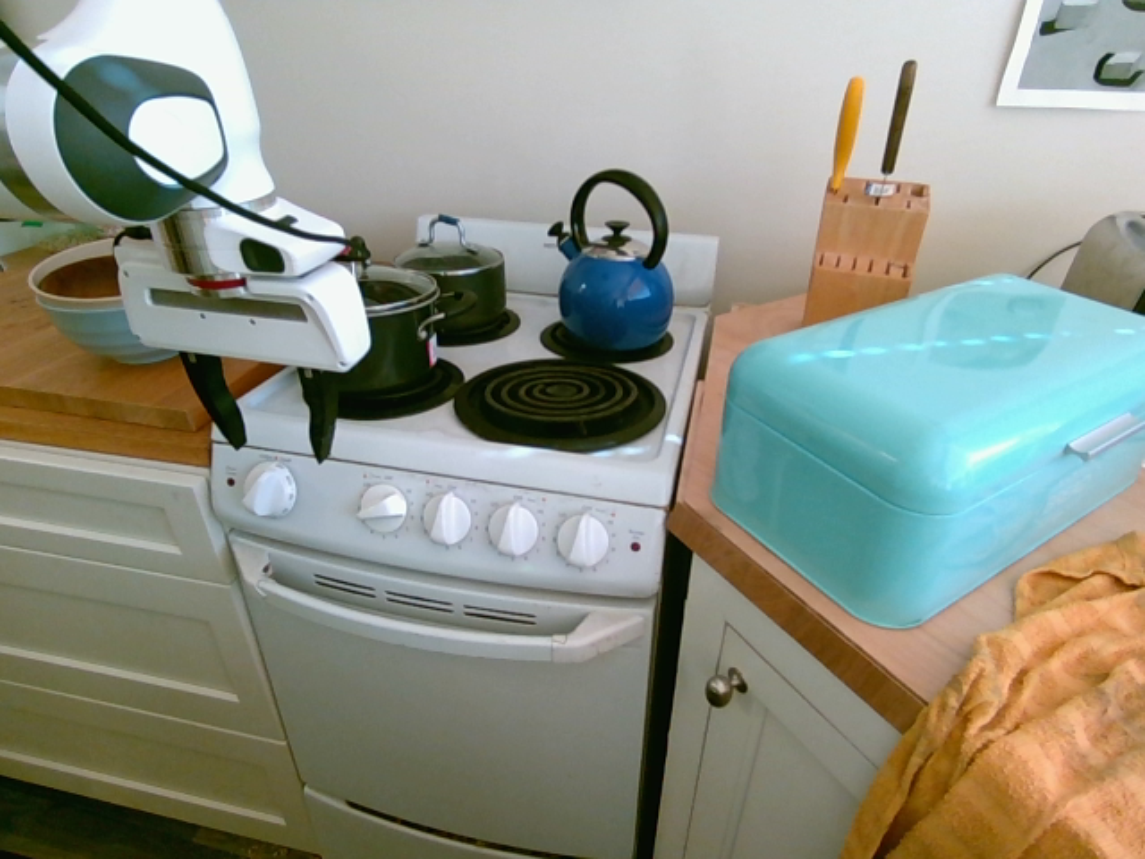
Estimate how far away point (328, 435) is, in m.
0.60
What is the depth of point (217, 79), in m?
0.45
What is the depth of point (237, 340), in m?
0.54
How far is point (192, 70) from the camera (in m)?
0.41
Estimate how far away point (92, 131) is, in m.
0.36
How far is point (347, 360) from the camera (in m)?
0.53
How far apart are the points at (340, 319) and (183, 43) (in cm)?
18.7
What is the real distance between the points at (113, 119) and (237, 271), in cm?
13.6
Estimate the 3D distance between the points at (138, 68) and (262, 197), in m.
0.12
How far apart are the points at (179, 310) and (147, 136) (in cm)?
19.3
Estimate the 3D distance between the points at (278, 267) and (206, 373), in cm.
15.3
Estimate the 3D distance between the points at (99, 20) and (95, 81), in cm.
6.0
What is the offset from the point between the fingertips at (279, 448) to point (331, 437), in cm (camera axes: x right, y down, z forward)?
5.0, -1.0, -1.2
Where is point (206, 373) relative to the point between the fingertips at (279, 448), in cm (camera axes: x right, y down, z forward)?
-4.5, -6.3, -3.6
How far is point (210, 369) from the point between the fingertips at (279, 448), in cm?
8.6
